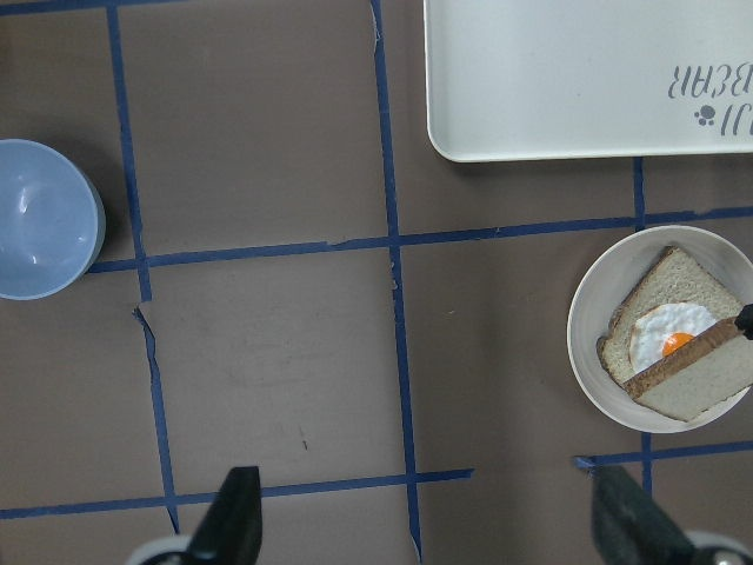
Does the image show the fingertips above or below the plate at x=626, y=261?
Below
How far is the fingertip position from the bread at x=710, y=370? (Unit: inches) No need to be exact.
17 inches
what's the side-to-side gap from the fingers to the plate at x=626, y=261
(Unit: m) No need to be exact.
Right by 0.22 meters
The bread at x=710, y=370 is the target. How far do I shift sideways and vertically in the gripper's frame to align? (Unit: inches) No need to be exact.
Right by 11 inches, down by 2 inches
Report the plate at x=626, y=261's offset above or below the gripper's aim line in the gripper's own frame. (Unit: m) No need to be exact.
Up by 0.04 meters
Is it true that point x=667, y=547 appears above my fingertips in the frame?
No
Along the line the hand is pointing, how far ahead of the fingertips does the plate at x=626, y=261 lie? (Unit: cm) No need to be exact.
37 centimeters
